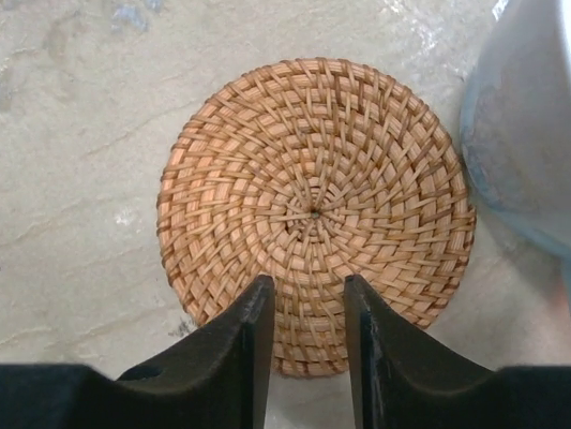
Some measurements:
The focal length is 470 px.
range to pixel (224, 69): 169 mm.
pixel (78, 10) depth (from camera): 180 mm.
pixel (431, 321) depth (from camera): 148 mm.
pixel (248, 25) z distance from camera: 169 mm.
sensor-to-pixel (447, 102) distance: 156 mm.
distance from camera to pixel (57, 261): 175 mm.
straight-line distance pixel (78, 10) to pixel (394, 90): 120 mm.
